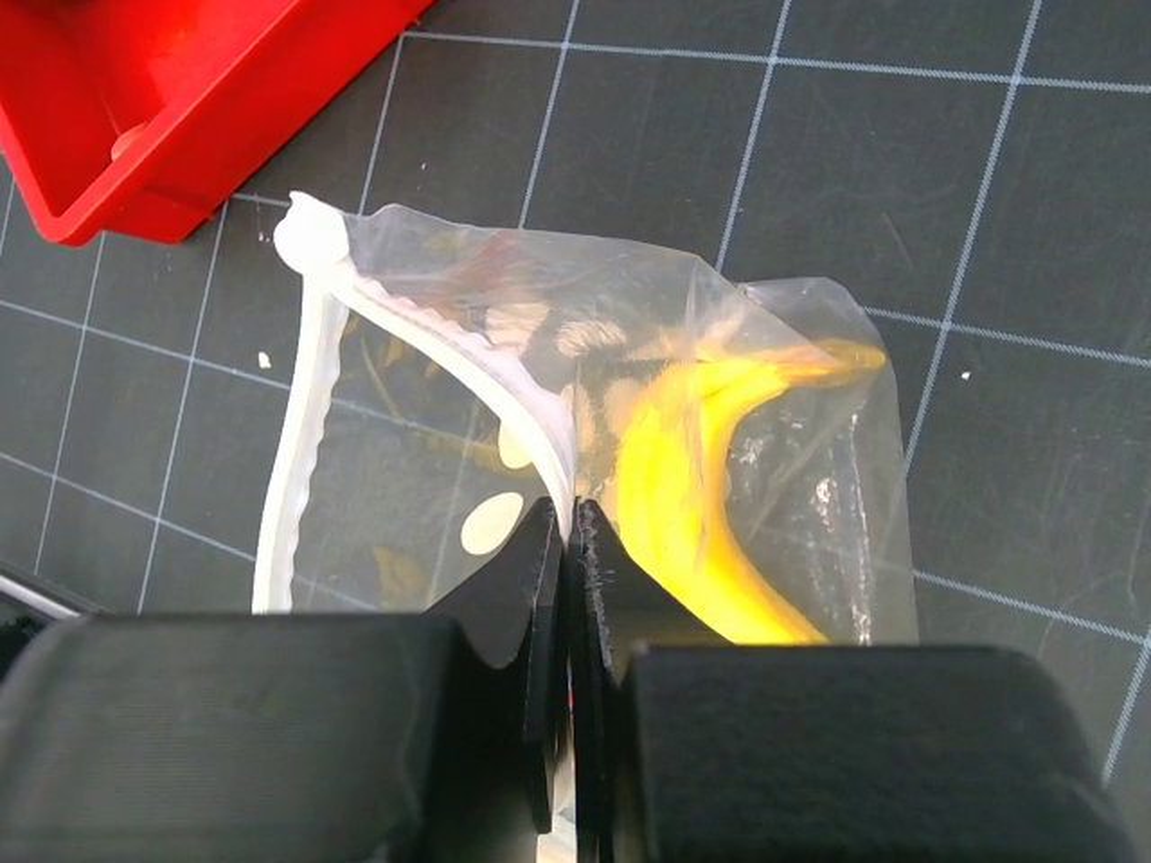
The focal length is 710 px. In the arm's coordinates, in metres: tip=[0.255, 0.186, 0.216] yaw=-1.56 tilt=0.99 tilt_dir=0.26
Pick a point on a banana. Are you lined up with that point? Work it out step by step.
Banana: at (677, 534)
Going straight down, the gripper lands at: (719, 495)
Offset right in the image: about -0.017 m
Offset up in the image: about -0.018 m
Image right, in the arm's axes = (cos(yaw), sin(yaw)) = (cos(-1.56), sin(-1.56)) = (0.011, -1.000)
Image up, in the arm's axes = (-sin(yaw), cos(yaw)) = (1.000, 0.011)
Move = offset right * image right + offset up * image up = -0.017 * (0.011, -1.000) + (-0.018) * (1.000, 0.011) = (-0.018, 0.017) m
New position = tip + move = (0.255, 0.186) + (-0.018, 0.017) = (0.237, 0.203) m
Length of the move = sqrt((-0.018)^2 + 0.017^2) = 0.025 m
Lined up (within 0.02 m)? 0.025 >= 0.02, so no
